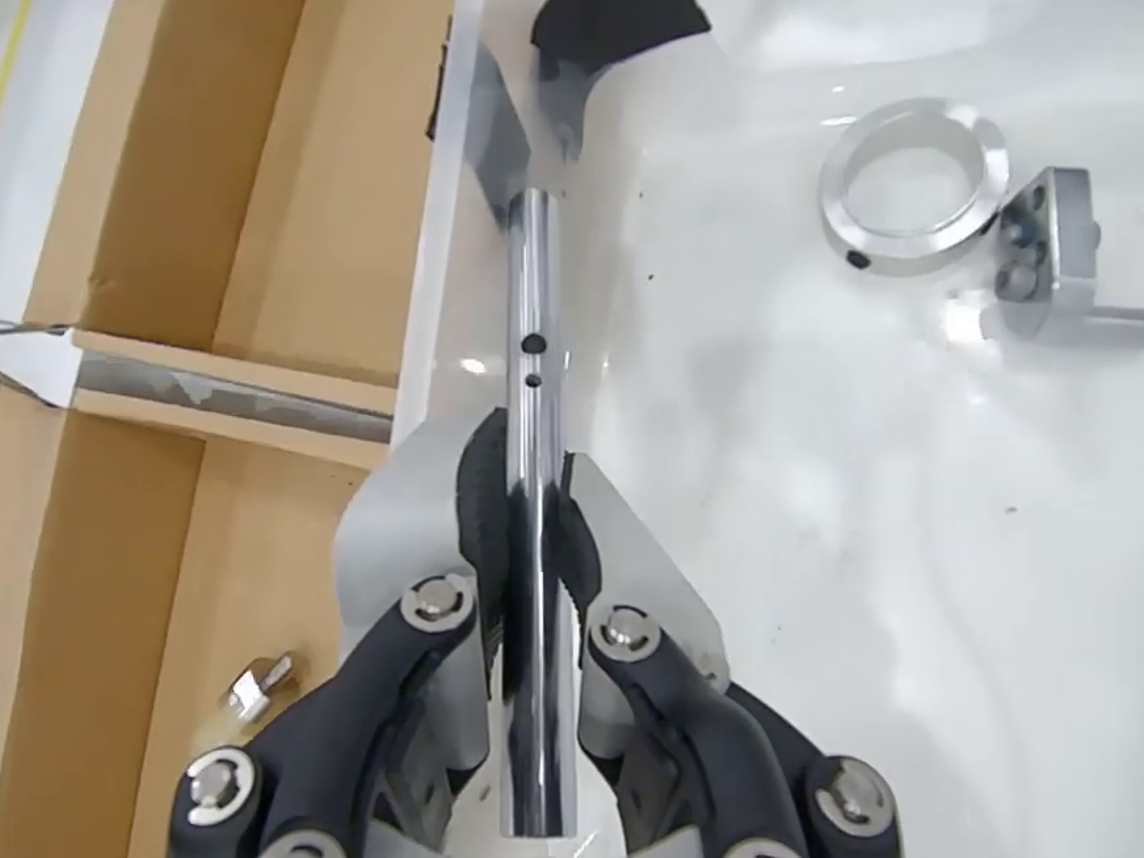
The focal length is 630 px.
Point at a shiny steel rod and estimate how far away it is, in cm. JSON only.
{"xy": [538, 800], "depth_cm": 11.5}
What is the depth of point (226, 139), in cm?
30.6
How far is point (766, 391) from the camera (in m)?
0.197
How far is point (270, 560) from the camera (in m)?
0.284
